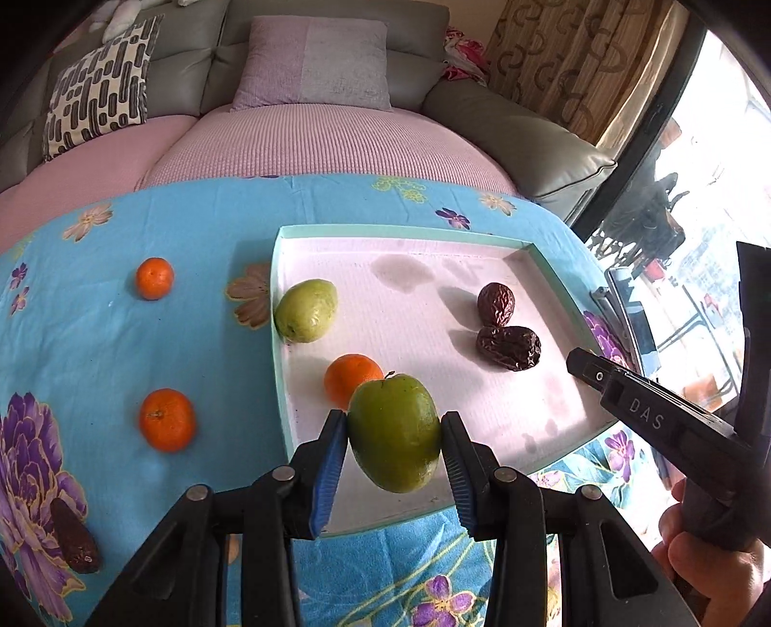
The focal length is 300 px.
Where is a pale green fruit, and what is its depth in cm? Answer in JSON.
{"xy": [305, 311], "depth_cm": 17.6}
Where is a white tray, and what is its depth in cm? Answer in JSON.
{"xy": [409, 309], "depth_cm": 24.4}
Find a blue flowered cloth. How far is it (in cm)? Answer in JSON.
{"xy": [144, 347], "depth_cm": 16.4}
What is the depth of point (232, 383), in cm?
17.3
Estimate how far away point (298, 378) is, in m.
0.187
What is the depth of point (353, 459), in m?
0.167
